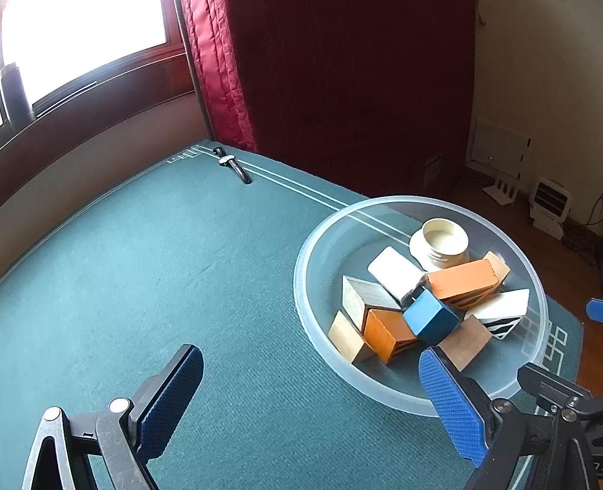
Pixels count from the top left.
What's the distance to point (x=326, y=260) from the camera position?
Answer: 24.4 cm.
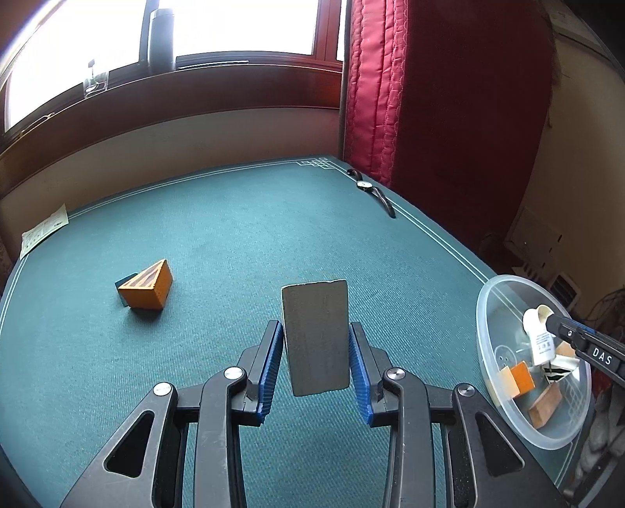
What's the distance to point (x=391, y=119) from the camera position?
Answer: 37.9 cm.
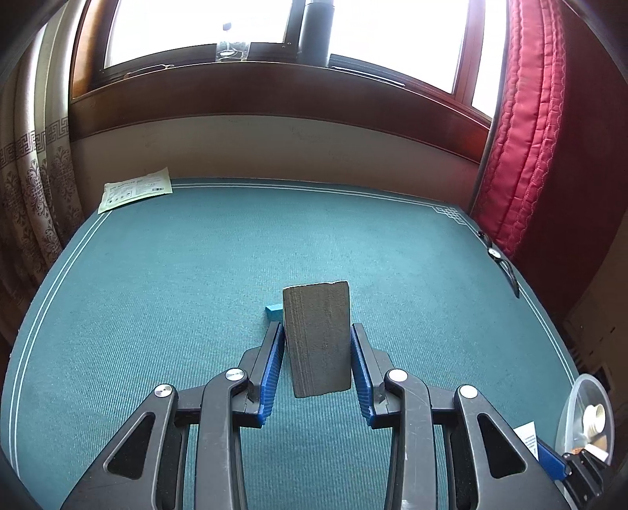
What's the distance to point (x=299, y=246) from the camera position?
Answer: 29.6 cm.
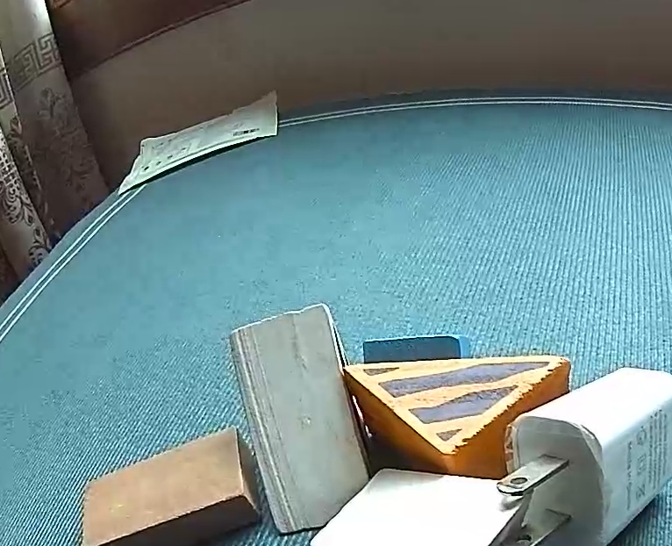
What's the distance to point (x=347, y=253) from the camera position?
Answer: 24.9 cm.
